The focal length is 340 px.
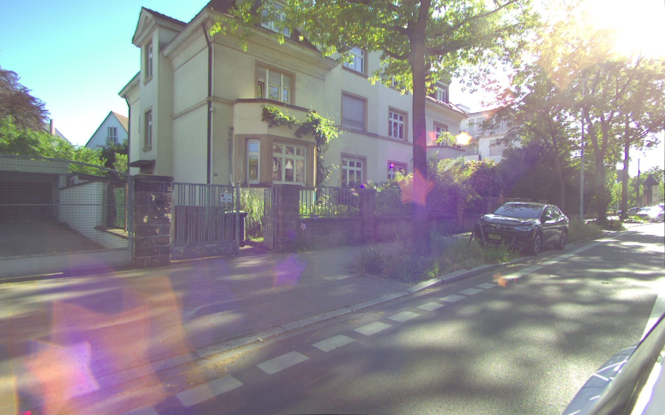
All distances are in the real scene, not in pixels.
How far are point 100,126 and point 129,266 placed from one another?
2251 inches

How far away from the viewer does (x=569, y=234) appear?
1457 cm

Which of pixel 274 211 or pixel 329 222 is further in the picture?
pixel 329 222

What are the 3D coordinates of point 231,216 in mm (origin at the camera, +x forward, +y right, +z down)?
(8399, -2369, 297)

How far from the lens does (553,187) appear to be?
26.5 metres

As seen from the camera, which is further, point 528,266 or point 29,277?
point 528,266

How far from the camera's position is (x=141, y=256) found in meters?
6.89

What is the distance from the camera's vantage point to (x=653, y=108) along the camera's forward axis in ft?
99.9

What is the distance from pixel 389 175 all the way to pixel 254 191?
10.1 m

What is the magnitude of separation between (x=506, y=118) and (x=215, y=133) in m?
14.6

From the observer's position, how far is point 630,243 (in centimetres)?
1366

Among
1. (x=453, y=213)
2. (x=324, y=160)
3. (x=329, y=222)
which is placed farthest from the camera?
(x=324, y=160)

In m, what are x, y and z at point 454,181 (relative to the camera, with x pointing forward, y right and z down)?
(18.33, 6.73, -1.12)

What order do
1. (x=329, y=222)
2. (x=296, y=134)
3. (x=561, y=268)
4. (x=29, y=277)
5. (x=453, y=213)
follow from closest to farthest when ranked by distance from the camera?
1. (x=29, y=277)
2. (x=561, y=268)
3. (x=329, y=222)
4. (x=296, y=134)
5. (x=453, y=213)

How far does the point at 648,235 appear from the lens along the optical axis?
17.5m

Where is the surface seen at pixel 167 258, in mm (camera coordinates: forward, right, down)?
(7193, -3362, 1107)

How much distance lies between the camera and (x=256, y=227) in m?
12.0

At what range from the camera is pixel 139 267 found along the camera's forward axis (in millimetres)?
6825

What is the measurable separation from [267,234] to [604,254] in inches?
408

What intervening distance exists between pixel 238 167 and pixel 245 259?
6.23 meters

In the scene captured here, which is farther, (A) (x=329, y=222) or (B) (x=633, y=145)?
(B) (x=633, y=145)

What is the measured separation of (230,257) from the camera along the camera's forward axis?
26.3ft

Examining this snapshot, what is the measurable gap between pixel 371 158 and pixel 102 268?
15.0 meters
